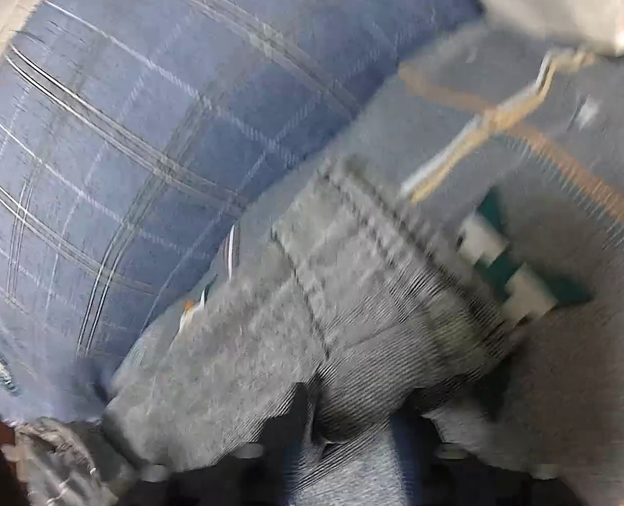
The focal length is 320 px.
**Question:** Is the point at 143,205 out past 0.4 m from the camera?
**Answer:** no

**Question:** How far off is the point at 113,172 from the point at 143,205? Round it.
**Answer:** The distance of the point at 143,205 from the point at 113,172 is about 0.05 m.

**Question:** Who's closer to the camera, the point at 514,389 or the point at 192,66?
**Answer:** For the point at 514,389 versus the point at 192,66, closer to the camera is the point at 514,389.

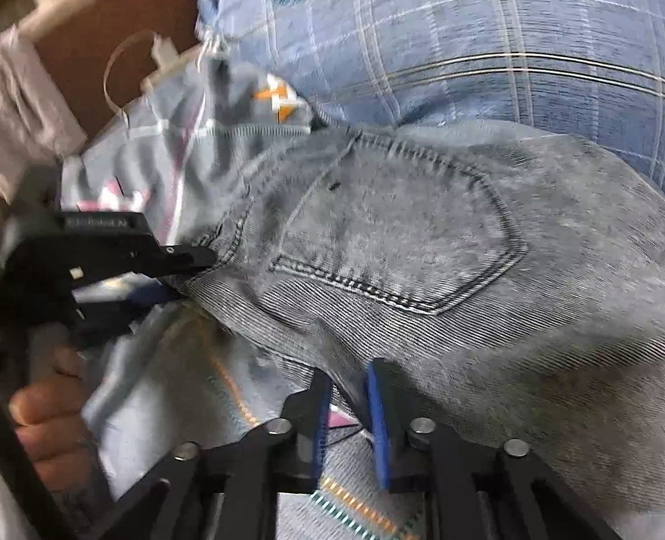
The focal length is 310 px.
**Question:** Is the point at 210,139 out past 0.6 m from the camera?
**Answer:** no

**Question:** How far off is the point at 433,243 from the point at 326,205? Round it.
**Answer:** The distance of the point at 326,205 from the point at 433,243 is about 0.08 m.

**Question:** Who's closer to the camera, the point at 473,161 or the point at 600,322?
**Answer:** For the point at 473,161 versus the point at 600,322, closer to the camera is the point at 600,322.

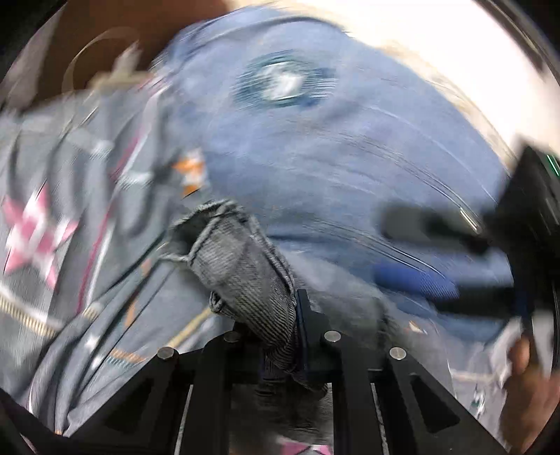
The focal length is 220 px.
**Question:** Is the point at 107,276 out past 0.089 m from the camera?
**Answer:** yes

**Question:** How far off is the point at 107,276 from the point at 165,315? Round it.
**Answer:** The distance of the point at 165,315 from the point at 107,276 is about 0.08 m.

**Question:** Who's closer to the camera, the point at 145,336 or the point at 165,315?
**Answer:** For the point at 145,336 versus the point at 165,315, closer to the camera is the point at 145,336.

